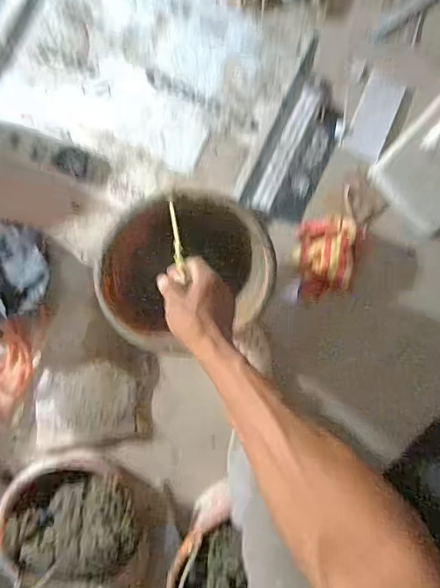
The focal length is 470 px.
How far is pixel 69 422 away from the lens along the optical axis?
1.052 m

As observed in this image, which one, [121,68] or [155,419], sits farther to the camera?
[155,419]

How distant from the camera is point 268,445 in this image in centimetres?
40.2

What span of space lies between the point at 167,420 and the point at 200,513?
0.201 metres

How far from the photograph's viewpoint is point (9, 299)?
0.899 m

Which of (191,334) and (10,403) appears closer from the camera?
(191,334)

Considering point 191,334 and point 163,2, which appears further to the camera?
point 163,2

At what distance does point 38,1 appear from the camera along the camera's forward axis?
0.953 meters

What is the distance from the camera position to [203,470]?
1142 mm

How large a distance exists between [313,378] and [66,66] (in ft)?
2.875

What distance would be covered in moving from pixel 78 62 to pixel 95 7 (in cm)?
12.7

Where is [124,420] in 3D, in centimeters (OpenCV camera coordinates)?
(-20.2, 26.3, 105.3)

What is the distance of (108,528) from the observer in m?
0.908

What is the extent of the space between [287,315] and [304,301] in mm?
56

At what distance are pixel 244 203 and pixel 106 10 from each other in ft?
1.704

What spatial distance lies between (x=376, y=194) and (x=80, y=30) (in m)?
0.754

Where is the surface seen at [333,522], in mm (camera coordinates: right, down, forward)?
(78, 153, 337)

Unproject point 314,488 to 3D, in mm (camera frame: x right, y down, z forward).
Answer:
(70, 139, 357)

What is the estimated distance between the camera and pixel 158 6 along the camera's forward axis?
982mm

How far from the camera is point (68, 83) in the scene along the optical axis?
979mm

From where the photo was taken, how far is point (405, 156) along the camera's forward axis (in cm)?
98.1
